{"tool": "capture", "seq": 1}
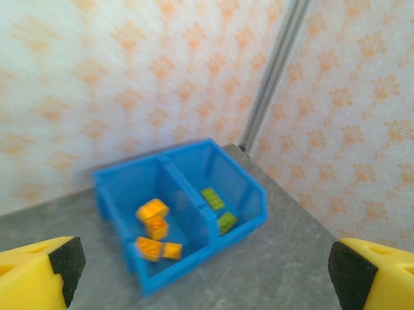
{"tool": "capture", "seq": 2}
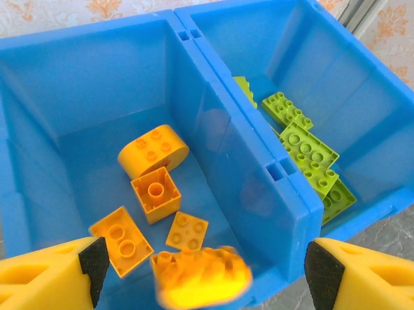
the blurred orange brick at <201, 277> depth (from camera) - 0.159 metres
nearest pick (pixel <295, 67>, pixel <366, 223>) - pixel <366, 223>
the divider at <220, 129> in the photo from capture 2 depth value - 0.200 metres
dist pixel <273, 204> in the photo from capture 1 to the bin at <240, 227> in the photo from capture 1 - 0.186 metres
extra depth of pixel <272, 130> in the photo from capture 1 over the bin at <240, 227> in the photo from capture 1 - 0.264 metres
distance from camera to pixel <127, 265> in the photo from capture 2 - 0.203 metres
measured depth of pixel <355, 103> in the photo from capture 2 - 0.256 metres
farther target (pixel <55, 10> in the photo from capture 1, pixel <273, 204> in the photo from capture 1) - pixel <273, 204> in the photo from capture 1
